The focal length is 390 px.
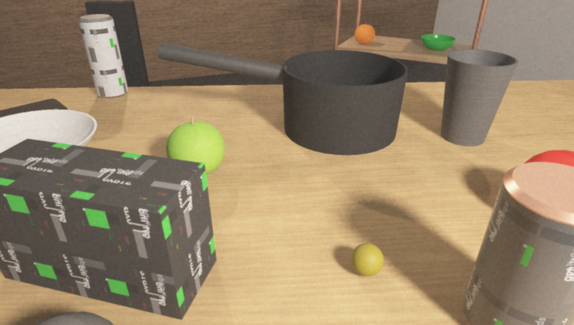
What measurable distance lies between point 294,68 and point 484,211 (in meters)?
0.33

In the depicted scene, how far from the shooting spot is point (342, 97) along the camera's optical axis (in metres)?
0.47

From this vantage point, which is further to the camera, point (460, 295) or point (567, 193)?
point (460, 295)

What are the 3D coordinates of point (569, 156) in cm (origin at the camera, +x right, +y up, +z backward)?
(26.1, 0.5, -36.1)

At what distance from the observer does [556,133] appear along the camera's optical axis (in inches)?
22.46

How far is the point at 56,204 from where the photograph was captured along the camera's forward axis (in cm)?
26.4

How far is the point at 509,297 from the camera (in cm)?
24.8

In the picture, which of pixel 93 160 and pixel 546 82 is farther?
pixel 546 82

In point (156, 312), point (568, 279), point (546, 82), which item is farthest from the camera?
point (546, 82)

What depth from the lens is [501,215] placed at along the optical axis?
241mm

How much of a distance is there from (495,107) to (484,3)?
38.48 inches

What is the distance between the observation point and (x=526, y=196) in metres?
0.22

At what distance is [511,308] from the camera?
249 mm

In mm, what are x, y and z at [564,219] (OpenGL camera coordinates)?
(149, -31, -209)

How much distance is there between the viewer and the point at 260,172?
476mm

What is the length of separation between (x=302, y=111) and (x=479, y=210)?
237 millimetres

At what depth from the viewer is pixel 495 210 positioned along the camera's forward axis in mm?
250

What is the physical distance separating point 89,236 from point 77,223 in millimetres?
12

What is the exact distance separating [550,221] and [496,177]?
0.905 feet

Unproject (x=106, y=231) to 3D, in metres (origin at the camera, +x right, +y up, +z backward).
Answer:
(-0.122, -0.047, -0.265)

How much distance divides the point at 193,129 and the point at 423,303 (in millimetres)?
290

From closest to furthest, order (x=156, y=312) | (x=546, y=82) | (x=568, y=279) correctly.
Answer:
(x=568, y=279) → (x=156, y=312) → (x=546, y=82)
